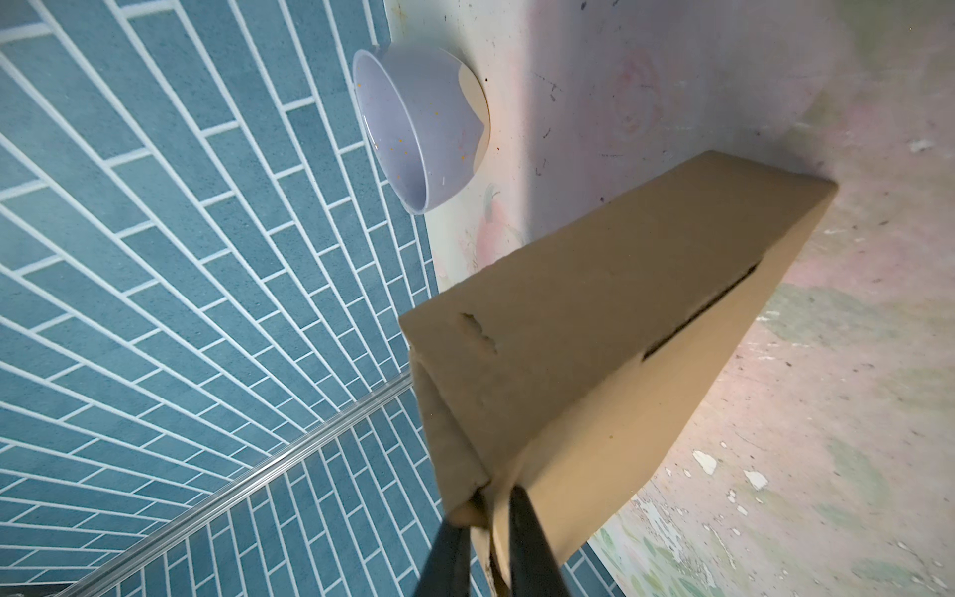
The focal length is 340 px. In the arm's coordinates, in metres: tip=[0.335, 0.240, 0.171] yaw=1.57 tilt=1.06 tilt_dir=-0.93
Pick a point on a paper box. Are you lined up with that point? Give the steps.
Paper box: at (572, 351)
Where the gripper would land if it went straight down: (771, 261)
Gap right in the image ≈ -0.012 m
Gap up in the image ≈ 0.025 m, ignoring height (the point only appears below the landing spot because of the viewpoint)
Image right, in the arm's axes = (cos(yaw), sin(yaw)) = (cos(1.57), sin(1.57)) = (0.001, 1.000)
Image up, in the arm's axes = (-sin(yaw), cos(yaw)) = (-1.000, 0.001)
Move = gap right * image right + gap up * image up = -0.012 * (0.001, 1.000) + 0.025 * (-1.000, 0.001) = (-0.025, -0.012) m
Target = tip + move = (0.335, 0.240) + (-0.025, -0.012) = (0.310, 0.228) m
Distance to move = sqrt((-0.025)^2 + (-0.012)^2) = 0.028 m
Lined up (within 0.02 m)? 0.028 >= 0.02, so no
